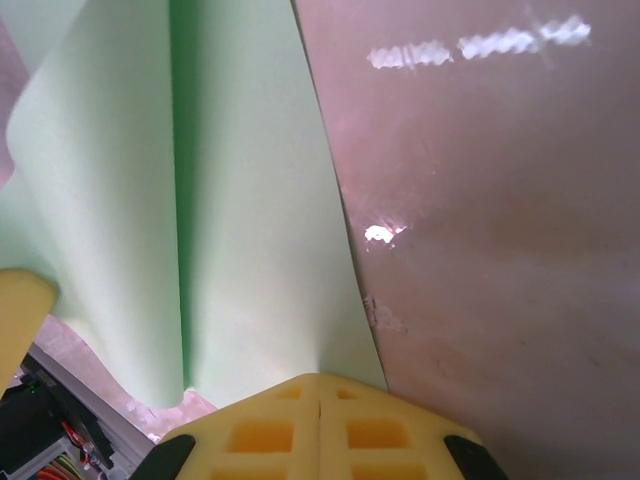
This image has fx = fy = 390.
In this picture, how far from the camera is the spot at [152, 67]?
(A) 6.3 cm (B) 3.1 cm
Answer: A
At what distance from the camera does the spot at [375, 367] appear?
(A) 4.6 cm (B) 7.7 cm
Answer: B
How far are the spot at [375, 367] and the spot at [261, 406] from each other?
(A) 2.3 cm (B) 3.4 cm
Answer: A
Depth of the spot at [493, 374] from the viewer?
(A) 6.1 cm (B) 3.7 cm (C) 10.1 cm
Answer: A
